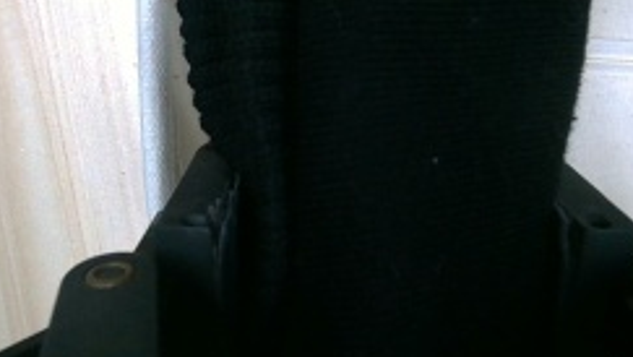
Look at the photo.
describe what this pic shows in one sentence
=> A close-up of dark ribbed fabric filling the middle of the view between two black gripper fingers, with a light wood-grain surface on the left.
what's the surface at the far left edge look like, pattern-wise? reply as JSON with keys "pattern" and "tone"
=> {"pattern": "wood grain", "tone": "light"}
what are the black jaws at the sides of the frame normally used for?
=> They're used to grip and hold objects.
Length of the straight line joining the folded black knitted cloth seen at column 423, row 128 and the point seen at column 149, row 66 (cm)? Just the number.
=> 4.8
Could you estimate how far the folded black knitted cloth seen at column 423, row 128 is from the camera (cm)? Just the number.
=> 7.0
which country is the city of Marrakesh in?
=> Marrakesh is in Morocco.
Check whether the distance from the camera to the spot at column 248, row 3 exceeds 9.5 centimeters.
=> Nope
